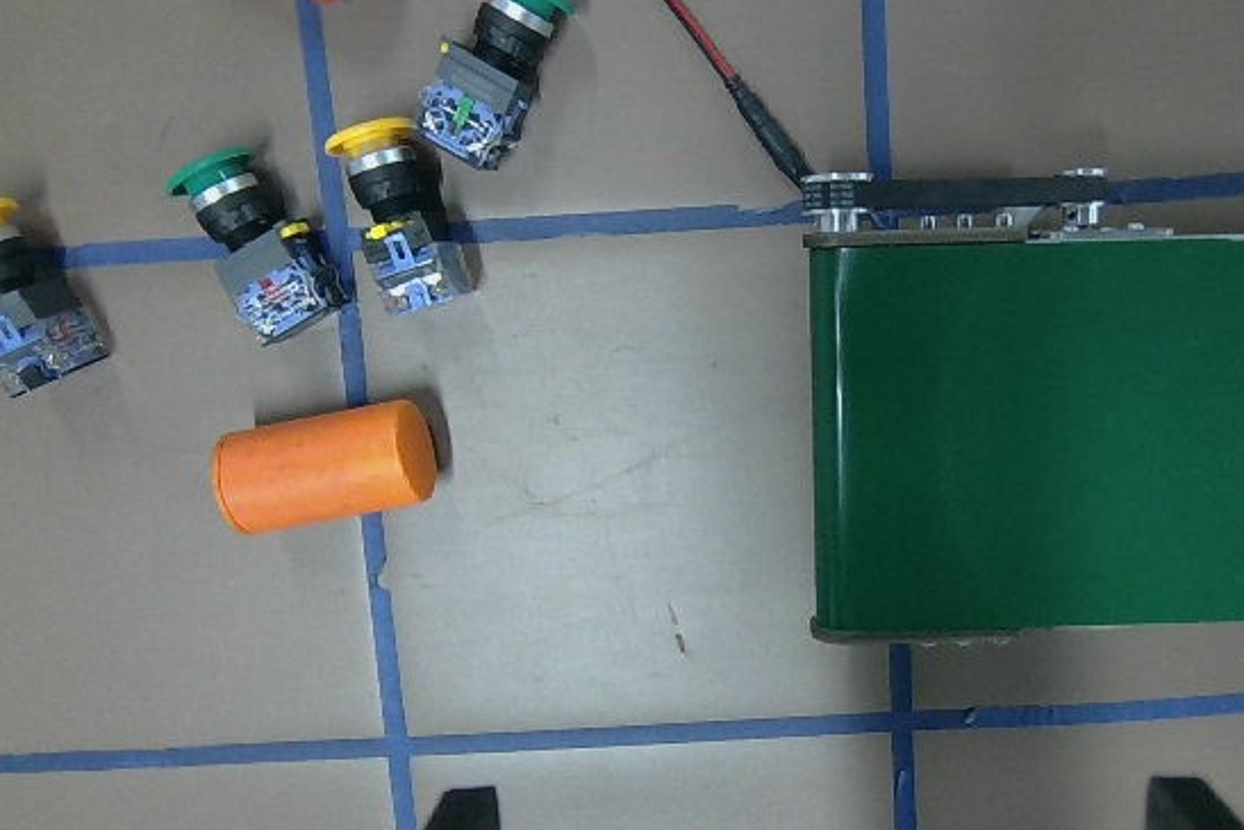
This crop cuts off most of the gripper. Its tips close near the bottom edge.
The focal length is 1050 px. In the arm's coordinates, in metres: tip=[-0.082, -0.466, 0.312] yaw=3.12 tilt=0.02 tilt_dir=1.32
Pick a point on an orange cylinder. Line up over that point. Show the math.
Orange cylinder: at (358, 460)
Going straight down, the gripper lands at: (766, 465)
Gap right in the picture ≈ -0.169 m
Gap up in the picture ≈ 0.012 m
Picture right, in the arm's axes = (cos(yaw), sin(yaw)) = (cos(3.12), sin(3.12)) = (-1.000, 0.022)
Picture up, in the arm's axes = (-sin(yaw), cos(yaw)) = (-0.022, -1.000)
Move = gap right * picture right + gap up * picture up = -0.169 * (-1.000, 0.022) + 0.012 * (-0.022, -1.000) = (0.169, -0.016) m
New position = tip + move = (-0.082, -0.466) + (0.169, -0.016) = (0.087, -0.482) m
Distance to move = sqrt(0.169^2 + (-0.016)^2) = 0.170 m
Lined up before the move (within 0.02 m)? 0.170 >= 0.02, so no
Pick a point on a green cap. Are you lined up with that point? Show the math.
Green cap: at (221, 164)
Going straight down, the gripper lands at: (766, 465)
Gap right in the picture ≈ -0.221 m
Gap up in the picture ≈ 0.134 m
Picture right, in the arm's axes = (cos(yaw), sin(yaw)) = (cos(3.12), sin(3.12)) = (-1.000, 0.022)
Picture up, in the arm's axes = (-sin(yaw), cos(yaw)) = (-0.022, -1.000)
Move = gap right * picture right + gap up * picture up = -0.221 * (-1.000, 0.022) + 0.134 * (-0.022, -1.000) = (0.218, -0.139) m
New position = tip + move = (-0.082, -0.466) + (0.218, -0.139) = (0.136, -0.605) m
Distance to move = sqrt(0.218^2 + (-0.139)^2) = 0.259 m
Lined up (within 0.02 m)? 0.259 >= 0.02, so no
